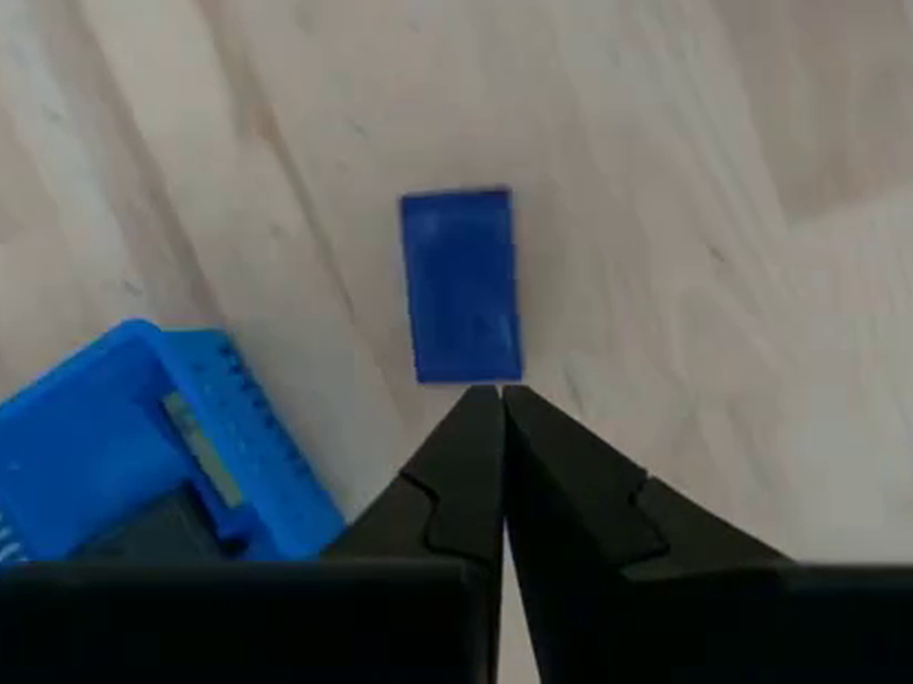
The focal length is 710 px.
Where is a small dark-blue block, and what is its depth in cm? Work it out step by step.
Pixel: (456, 223)
Edges: (408, 291), (514, 283)
Apparent span = √((514 − 408)² + (291 − 283)²) = 106 px
True span ≈ 3.2 cm
Depth = focal length × true span / apparent span = 710 × 3.2 / 106 = 21.4 cm
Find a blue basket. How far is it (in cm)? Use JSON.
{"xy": [95, 443], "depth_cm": 26.9}
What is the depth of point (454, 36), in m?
0.224
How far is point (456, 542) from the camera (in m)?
0.060
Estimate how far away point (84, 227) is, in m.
0.260
